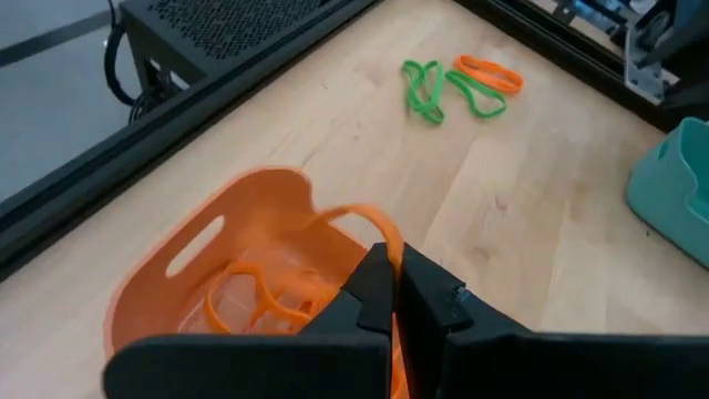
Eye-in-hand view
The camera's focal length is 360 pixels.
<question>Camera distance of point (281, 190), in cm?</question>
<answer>Around 17 centimetres.</answer>
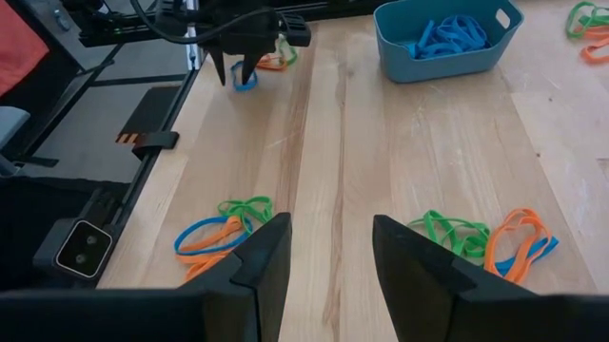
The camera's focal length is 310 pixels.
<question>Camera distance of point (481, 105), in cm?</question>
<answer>Around 34 centimetres.</answer>
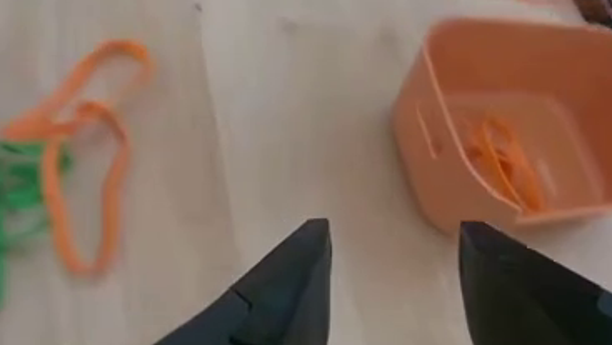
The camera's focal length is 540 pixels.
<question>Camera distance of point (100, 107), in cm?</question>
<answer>Around 24 centimetres.</answer>
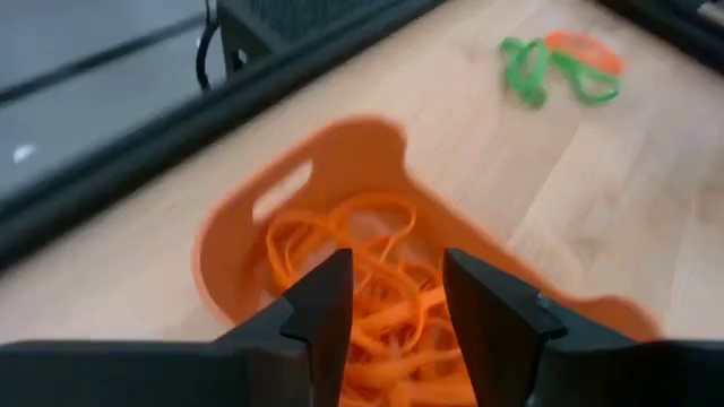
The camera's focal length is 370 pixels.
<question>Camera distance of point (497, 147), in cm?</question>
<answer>Around 25 centimetres.</answer>
